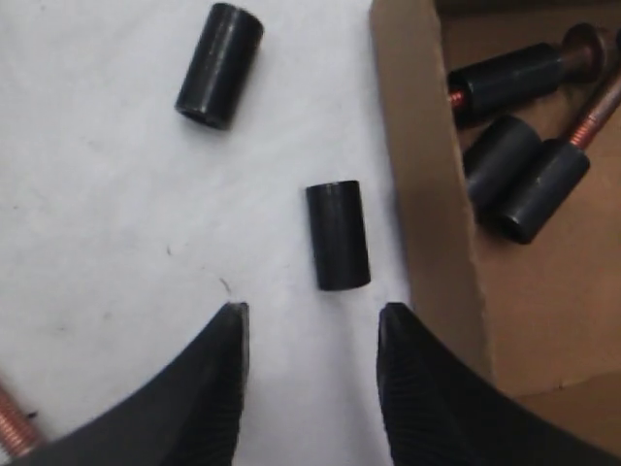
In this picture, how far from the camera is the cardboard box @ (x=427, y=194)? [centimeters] 14.1 centimeters.
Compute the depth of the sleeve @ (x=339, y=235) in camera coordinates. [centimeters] 14.9 centimeters.
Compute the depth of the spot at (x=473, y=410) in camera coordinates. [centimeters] 7.2 centimeters.
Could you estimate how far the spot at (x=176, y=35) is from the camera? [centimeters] 15.4 centimeters.
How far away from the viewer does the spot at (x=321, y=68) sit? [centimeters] 16.1 centimeters.
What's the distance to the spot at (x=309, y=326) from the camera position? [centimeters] 16.1 centimeters.
